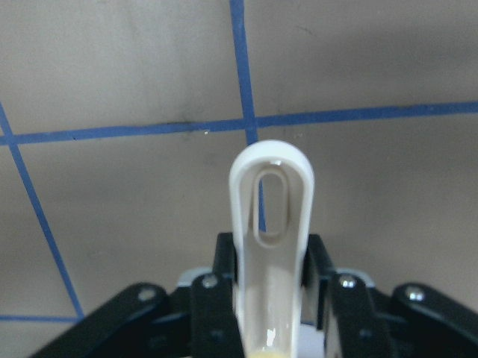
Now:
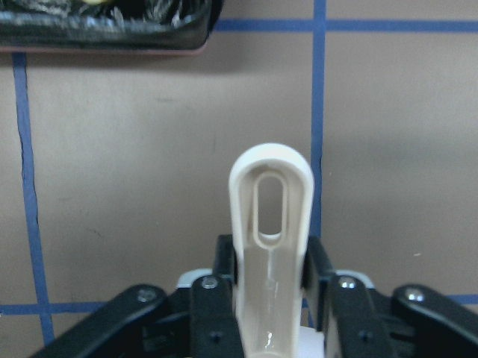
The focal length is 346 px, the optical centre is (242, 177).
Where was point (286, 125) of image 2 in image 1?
out of view
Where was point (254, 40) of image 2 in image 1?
out of view
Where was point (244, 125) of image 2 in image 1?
out of view
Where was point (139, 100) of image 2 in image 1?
out of view
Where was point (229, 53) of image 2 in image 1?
out of view
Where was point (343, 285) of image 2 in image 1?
on the gripper
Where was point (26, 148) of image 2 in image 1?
out of view
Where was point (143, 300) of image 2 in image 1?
on the gripper
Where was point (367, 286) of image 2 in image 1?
on the gripper
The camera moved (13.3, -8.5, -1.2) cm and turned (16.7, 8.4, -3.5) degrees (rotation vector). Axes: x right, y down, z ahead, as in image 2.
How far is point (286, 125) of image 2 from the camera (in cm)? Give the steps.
Match in image 1: out of view, so can't triangulate
Estimated depth ≈ 30.1 cm
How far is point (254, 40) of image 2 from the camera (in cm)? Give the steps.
Match in image 1: out of view, so can't triangulate
Estimated depth ≈ 29.4 cm
